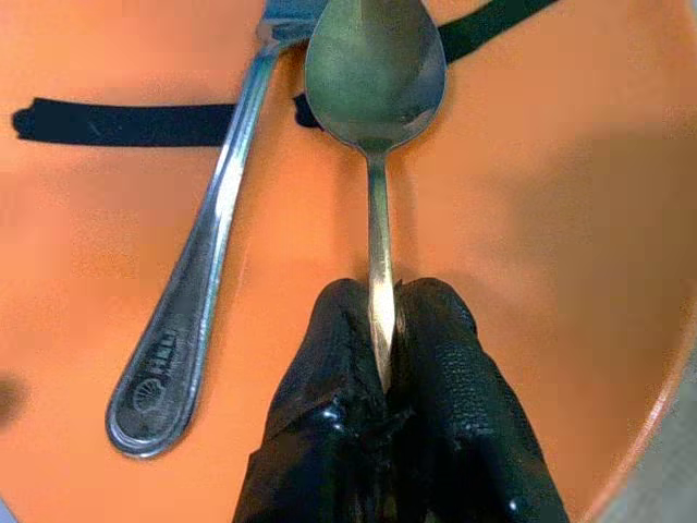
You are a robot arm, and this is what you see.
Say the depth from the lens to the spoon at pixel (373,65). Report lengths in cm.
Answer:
around 11.5 cm
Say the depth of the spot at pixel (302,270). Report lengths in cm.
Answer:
around 11.3 cm
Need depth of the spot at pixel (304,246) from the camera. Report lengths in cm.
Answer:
around 11.5 cm
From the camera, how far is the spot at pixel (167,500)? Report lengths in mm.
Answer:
around 99 mm
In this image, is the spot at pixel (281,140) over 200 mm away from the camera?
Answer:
no
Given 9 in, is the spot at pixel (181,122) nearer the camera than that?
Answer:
yes
